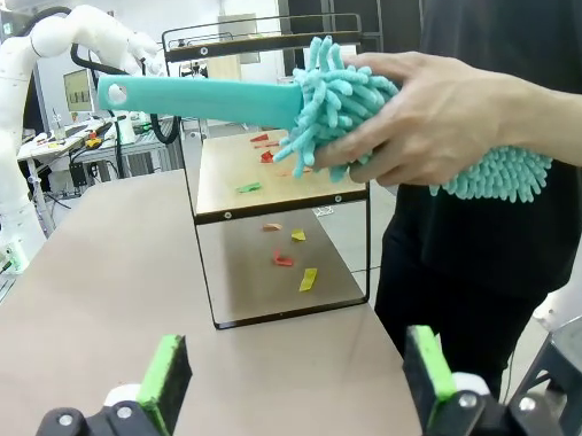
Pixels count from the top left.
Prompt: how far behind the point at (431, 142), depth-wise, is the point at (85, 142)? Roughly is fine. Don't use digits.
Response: Two thousand three hundred thirty-seven millimetres

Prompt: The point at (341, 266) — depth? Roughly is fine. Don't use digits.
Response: Six hundred thirty-three millimetres

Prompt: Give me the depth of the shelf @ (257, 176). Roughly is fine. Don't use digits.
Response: Five hundred seventy-four millimetres

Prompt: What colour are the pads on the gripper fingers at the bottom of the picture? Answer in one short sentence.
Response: The pads are bright green.

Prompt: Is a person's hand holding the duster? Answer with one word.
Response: Yes

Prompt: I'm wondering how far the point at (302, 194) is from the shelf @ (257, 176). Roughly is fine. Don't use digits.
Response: One hundred nine millimetres

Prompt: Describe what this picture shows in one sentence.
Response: A person in dark clothes holds a teal duster above a table, in front of a two-tier rack with small colourful scraps on its shelves, while a white robot arm stands in the background.

